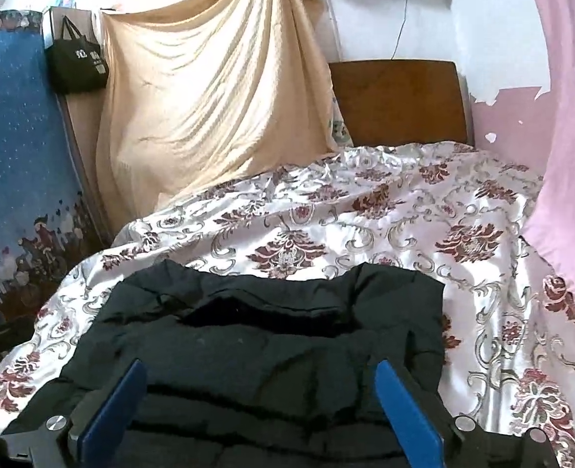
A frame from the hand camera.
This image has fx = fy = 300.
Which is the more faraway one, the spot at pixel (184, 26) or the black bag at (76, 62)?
the spot at pixel (184, 26)

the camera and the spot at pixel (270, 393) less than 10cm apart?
no

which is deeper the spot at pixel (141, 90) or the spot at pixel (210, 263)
the spot at pixel (141, 90)

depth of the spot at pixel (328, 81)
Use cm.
~142.7cm

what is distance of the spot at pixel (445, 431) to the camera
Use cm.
~6.3cm

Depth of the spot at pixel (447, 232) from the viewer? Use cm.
~60.9cm

